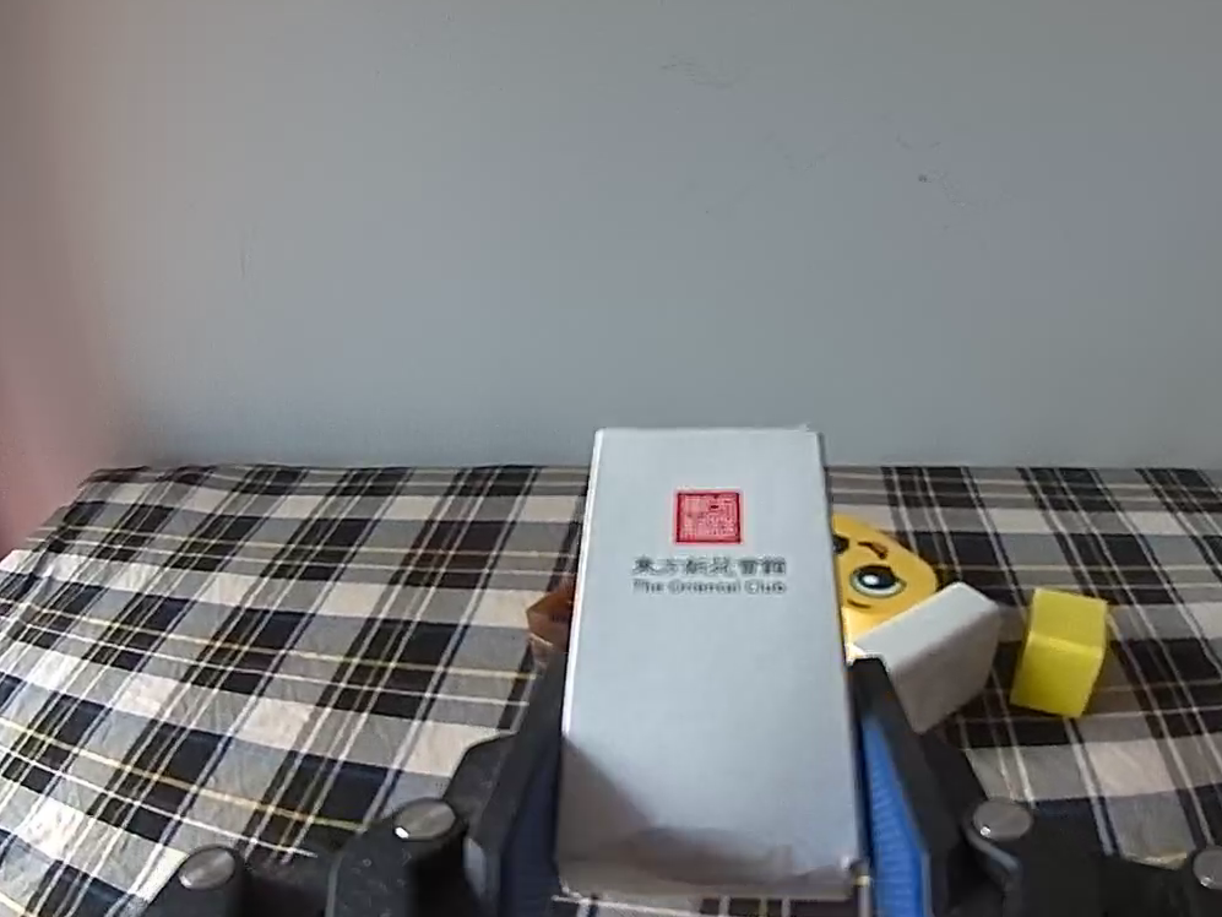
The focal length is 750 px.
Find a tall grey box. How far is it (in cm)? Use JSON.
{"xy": [709, 646], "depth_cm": 10.4}
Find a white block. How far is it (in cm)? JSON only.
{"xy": [929, 652], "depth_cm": 19.2}
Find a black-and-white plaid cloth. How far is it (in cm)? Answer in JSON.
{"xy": [161, 634], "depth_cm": 24.7}
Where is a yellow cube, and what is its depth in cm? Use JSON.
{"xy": [1064, 667], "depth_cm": 20.2}
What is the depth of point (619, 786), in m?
0.092
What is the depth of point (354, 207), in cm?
32.7
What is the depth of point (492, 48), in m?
0.292
